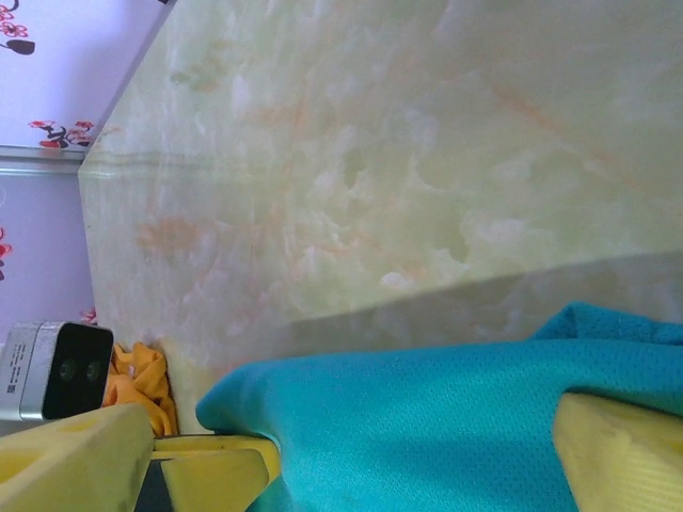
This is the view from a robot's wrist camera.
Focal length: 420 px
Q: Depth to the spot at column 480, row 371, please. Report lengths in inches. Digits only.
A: 4.0
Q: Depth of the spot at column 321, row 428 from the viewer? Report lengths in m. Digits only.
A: 0.150
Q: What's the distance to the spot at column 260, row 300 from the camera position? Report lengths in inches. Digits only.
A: 8.4
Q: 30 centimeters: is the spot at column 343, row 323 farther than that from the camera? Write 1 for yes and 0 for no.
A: 0
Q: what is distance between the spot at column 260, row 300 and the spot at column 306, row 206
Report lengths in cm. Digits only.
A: 6.3
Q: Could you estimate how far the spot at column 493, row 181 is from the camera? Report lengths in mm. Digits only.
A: 112
